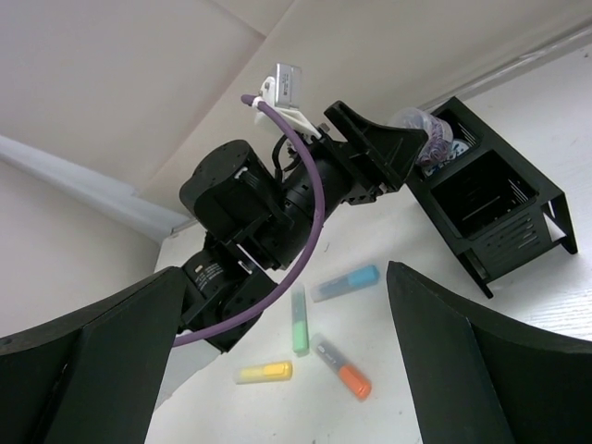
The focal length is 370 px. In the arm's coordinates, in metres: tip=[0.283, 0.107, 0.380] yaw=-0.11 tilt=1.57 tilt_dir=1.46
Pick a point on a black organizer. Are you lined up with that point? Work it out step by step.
Black organizer: pixel (487, 201)
Where the gripper would land if it went straight down: (509, 421)
Offset right in the image ≈ 0.069 m, after correcting for the viewing angle (in raw pixels, the point is left of the landing spot)
Offset up in the image ≈ 0.223 m
Image right, in the arm's axes = (cos(yaw), sin(yaw)) = (cos(-0.11), sin(-0.11)) = (0.994, -0.110)
Image up, in the arm's axes = (-sin(yaw), cos(yaw)) = (0.110, 0.994)
Move = offset right × image right + offset up × image up = 0.069 × (0.994, -0.110) + 0.223 × (0.110, 0.994) = (0.093, 0.214) m
Goal = tip + move = (0.283, 0.107) + (0.093, 0.214) = (0.376, 0.321) m
Distance to move = √(0.093² + 0.214²) = 0.233 m
Lined up (within 0.02 m)? 0.233 ≥ 0.02, so no
